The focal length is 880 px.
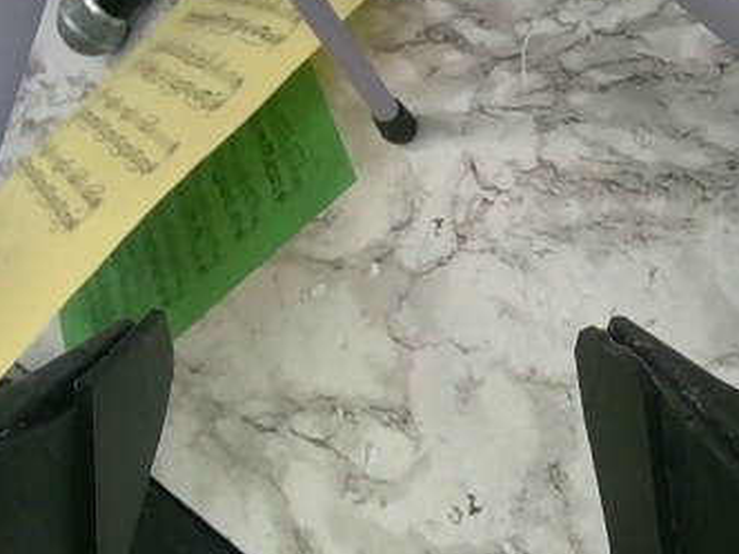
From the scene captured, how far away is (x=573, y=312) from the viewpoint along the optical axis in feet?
1.261

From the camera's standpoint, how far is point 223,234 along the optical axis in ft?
1.830

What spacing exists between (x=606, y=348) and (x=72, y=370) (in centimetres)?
7.5

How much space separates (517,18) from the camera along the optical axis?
0.427 metres

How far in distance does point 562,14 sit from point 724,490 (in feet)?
1.194

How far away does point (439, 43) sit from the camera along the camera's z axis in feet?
1.508

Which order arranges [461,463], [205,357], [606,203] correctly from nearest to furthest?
[606,203], [461,463], [205,357]

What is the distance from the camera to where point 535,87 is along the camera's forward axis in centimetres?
41.4

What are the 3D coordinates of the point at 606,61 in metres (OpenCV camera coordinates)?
(0.109, -0.099, 0.390)

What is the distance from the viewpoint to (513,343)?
1.322 feet

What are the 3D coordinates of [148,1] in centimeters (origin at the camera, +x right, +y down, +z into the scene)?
(-16.8, -21.0, 66.0)

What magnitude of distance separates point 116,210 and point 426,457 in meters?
0.201

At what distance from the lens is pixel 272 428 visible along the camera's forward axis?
501 mm

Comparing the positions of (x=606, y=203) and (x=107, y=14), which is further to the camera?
(x=107, y=14)

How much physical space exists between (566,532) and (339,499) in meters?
0.132

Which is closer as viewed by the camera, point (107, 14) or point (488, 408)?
point (488, 408)

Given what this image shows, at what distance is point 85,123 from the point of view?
1.791ft

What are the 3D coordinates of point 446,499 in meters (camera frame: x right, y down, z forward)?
(0.036, 0.104, 0.415)

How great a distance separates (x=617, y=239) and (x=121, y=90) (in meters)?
0.333

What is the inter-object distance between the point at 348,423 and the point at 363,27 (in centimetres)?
22.4

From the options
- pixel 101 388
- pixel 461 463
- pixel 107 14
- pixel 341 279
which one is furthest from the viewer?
pixel 107 14

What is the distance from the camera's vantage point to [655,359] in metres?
0.116

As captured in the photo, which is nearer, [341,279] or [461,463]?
[461,463]
